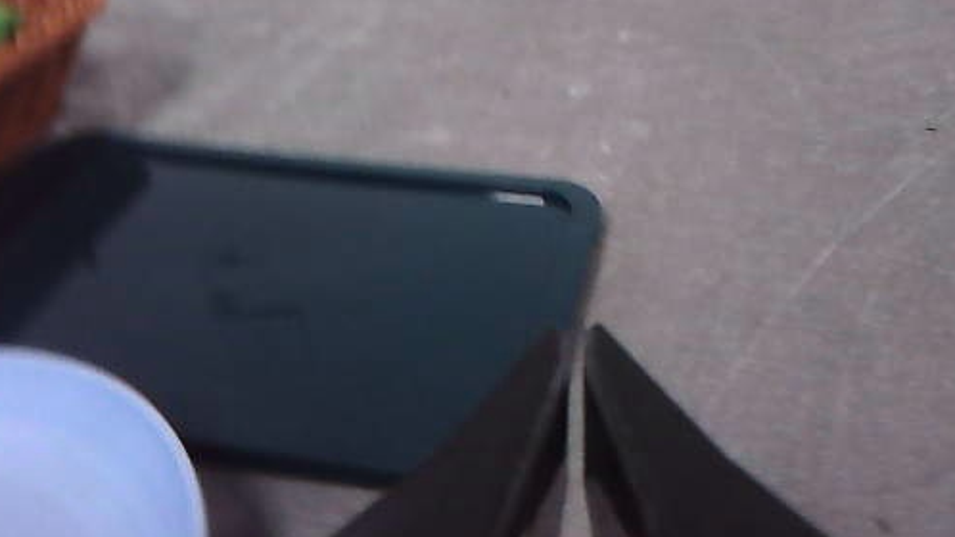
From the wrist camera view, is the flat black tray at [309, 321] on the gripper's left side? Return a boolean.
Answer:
true
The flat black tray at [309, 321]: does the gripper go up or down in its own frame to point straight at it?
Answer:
Move the gripper down.
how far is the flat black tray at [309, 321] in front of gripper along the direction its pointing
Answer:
That'd be 16.4 centimetres.
